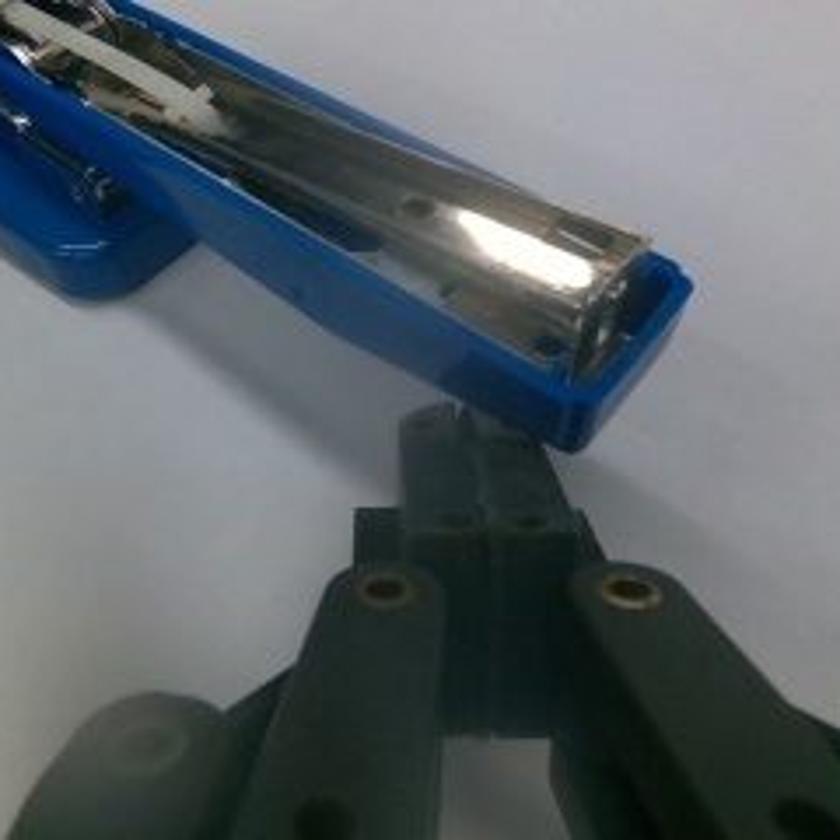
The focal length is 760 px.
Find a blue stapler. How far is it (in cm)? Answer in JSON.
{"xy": [106, 141], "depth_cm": 11.3}
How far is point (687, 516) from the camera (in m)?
0.11
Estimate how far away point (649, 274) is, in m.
0.09
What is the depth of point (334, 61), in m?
0.17
